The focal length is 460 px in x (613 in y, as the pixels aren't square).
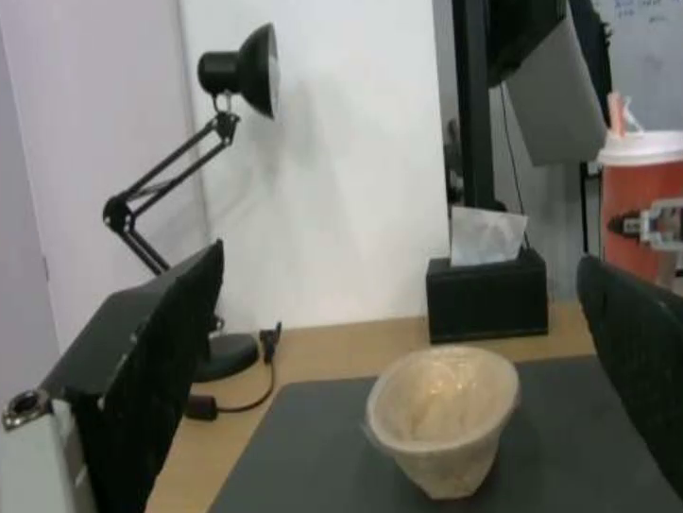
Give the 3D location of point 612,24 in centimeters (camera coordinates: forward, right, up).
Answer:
(260.8, 156.8, 100.9)

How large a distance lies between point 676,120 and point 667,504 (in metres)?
2.871

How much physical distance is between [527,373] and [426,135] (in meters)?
0.427

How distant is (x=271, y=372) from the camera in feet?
2.666

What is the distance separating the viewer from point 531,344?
73.3 cm

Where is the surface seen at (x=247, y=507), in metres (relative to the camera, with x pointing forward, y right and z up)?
(0.483, -0.098, -0.198)

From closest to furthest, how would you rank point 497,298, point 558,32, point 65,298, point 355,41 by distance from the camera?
point 497,298
point 355,41
point 65,298
point 558,32

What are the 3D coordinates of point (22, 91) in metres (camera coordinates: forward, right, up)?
(1.064, -0.714, 0.277)

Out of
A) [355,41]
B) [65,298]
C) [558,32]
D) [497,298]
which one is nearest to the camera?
[497,298]

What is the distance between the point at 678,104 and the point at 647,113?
0.536ft

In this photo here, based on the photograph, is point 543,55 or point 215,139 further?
point 543,55

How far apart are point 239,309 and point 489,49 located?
0.699m

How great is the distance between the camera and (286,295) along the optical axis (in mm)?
1030

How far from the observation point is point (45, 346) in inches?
43.16

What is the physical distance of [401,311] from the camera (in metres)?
0.975

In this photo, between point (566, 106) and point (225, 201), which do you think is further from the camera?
point (566, 106)

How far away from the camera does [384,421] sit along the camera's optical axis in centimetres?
47.1

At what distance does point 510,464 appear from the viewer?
1.554ft

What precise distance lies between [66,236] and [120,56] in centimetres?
34.2

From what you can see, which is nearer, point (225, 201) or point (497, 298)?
point (497, 298)

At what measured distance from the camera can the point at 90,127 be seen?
1047 millimetres

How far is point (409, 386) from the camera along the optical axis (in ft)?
1.771

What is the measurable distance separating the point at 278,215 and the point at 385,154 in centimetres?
25.4
